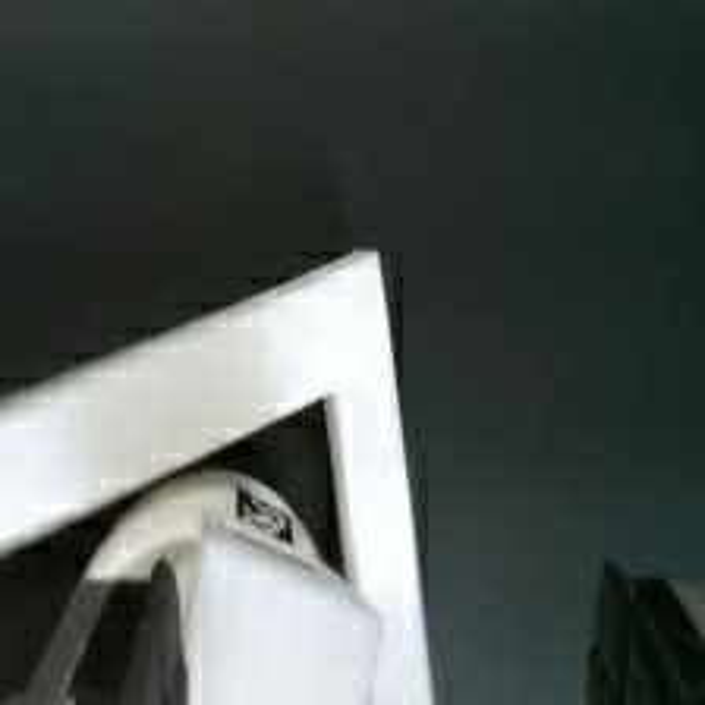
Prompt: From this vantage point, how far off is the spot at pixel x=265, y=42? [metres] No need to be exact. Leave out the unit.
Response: 0.17

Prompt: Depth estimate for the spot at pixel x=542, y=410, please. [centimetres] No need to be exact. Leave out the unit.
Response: 21

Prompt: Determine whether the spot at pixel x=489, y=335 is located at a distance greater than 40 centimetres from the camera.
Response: no

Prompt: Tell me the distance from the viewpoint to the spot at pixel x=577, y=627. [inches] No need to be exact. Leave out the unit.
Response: 9

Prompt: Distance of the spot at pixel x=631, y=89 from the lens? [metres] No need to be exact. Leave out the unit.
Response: 0.20

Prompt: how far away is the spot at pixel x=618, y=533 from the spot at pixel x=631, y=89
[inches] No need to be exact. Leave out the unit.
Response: 4

